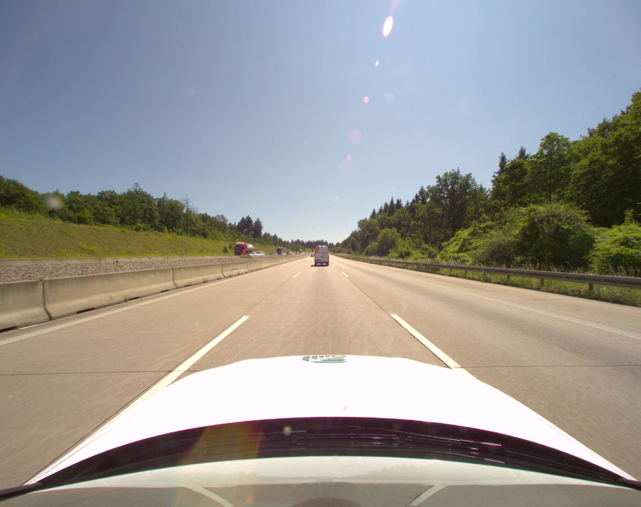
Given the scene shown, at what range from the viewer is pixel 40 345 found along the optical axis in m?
4.80

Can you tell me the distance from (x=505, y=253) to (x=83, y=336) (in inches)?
824

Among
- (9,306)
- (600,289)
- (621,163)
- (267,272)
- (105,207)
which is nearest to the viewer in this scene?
(9,306)

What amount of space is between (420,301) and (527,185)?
3789 centimetres

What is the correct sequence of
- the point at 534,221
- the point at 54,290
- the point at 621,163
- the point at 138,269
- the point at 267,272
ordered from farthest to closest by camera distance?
the point at 621,163 > the point at 267,272 > the point at 534,221 > the point at 138,269 > the point at 54,290

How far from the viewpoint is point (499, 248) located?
17833 millimetres

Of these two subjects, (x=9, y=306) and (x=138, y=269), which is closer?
(x=9, y=306)

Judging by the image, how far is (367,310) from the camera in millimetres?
7279

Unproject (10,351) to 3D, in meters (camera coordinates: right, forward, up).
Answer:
(-5.21, 4.56, -1.62)

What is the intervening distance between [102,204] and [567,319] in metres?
99.7

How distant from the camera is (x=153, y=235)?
60.0m

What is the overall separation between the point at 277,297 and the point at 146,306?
13.6 feet

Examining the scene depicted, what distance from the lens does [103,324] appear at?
6253 mm

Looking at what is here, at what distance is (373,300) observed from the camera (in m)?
8.82

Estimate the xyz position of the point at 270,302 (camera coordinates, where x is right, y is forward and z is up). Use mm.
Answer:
(-1604, 8723, -1565)

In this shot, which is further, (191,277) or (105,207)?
(105,207)

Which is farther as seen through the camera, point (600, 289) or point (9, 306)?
point (600, 289)

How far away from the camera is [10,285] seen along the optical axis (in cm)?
603

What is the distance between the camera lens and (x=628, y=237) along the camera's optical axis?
11.6 metres

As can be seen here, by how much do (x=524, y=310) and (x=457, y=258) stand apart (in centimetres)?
2174

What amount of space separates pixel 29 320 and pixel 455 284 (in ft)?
48.3

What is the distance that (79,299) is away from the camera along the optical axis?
25.4 feet

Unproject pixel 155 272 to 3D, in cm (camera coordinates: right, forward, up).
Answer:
(-693, 1140, -78)
